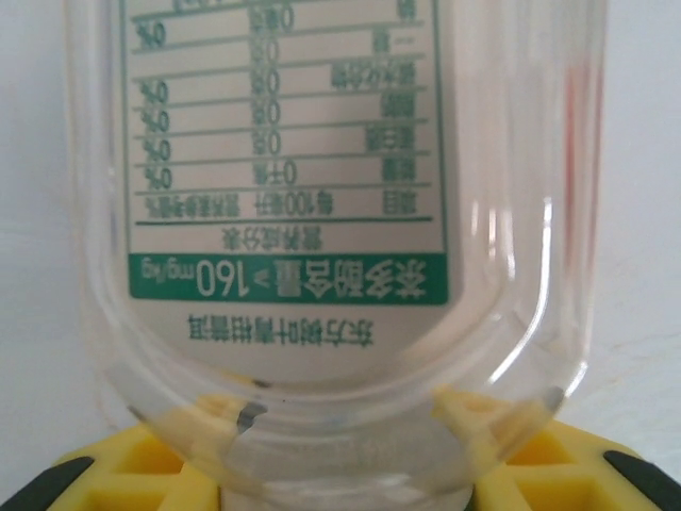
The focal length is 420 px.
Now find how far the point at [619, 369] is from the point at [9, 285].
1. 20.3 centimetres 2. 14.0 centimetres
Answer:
1.
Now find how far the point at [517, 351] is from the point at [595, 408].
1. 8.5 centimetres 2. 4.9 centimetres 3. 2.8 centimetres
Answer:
2.
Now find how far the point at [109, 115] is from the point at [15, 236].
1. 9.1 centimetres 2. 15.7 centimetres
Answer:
1.
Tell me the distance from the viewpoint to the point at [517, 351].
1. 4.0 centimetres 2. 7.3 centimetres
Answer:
2.
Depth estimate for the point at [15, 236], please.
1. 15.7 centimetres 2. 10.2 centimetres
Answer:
1.
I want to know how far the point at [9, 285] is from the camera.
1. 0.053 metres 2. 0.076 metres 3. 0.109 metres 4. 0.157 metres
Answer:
4.
